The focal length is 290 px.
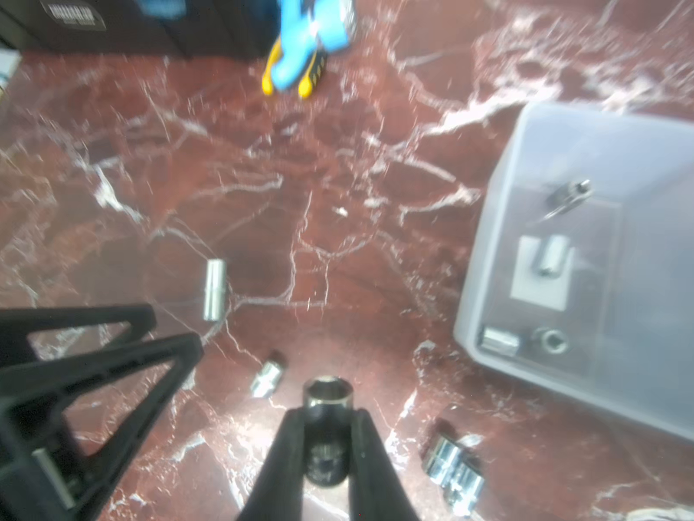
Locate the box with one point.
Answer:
(682,279)

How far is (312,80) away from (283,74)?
27 millimetres

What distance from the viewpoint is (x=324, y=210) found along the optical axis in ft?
0.845

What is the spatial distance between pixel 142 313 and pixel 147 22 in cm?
26.2

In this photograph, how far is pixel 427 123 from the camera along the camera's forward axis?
10.39 inches

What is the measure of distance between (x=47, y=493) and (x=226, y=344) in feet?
0.482

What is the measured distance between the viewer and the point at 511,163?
176mm

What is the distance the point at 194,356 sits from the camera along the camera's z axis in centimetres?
15.6

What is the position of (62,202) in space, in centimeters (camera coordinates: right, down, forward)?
(-30.6, -5.8, 29.0)

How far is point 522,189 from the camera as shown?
0.794 feet

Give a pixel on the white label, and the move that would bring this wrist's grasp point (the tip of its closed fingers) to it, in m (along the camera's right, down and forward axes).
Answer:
(523, 289), offset (0.136, -0.030, 0.132)

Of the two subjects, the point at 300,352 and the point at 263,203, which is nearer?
the point at 300,352

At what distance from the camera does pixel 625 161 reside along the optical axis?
0.198 m

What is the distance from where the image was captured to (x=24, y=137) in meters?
0.315

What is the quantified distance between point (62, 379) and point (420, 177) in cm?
25.1

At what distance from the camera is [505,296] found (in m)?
0.228

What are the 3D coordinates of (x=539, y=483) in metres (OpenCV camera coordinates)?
(0.125, 0.136, 0.205)

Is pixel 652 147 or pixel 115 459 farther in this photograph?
pixel 652 147

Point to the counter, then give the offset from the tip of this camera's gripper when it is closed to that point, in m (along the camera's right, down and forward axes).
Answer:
(276,226), offset (-0.057, -0.078, 0.164)

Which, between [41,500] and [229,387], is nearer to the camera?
[41,500]
